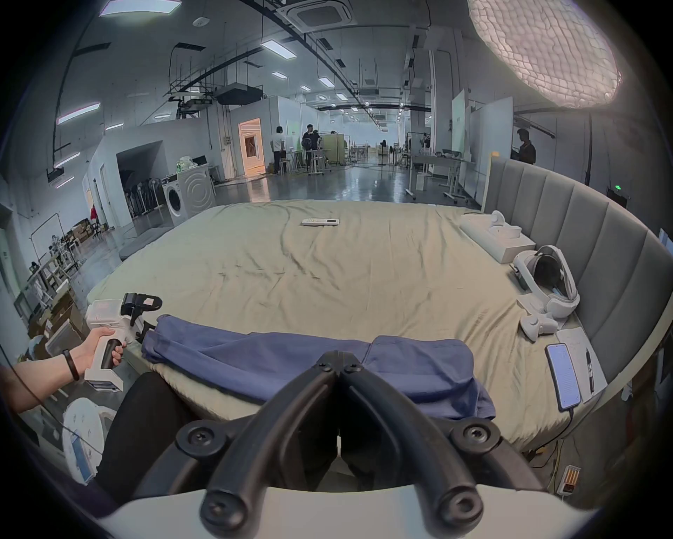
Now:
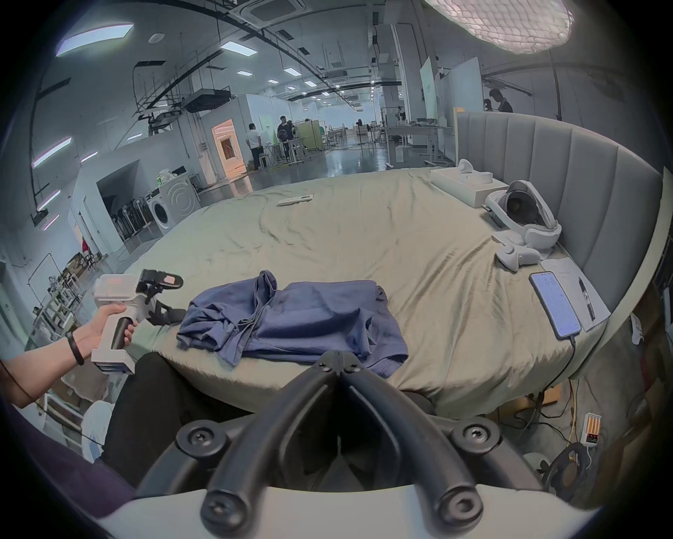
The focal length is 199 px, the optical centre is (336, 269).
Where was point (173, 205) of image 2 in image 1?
[188, 195]
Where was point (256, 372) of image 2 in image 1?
hidden
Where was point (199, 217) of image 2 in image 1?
[212, 217]
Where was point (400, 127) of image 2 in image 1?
[425, 156]
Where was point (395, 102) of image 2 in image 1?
[421, 128]
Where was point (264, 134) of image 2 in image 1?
[288, 139]
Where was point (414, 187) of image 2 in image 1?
[444, 230]
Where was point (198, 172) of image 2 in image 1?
[218, 164]
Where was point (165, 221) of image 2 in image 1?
[178, 209]
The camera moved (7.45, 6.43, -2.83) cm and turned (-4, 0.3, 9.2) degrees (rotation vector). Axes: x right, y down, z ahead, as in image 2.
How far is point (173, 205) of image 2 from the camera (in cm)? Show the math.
Match in image 1: (188, 195)
Lens distortion: too large to triangulate
Depth ≈ 207.2 cm
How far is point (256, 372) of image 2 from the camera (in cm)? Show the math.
Match in image 1: hidden, so can't triangulate
Depth ≈ 26.6 cm
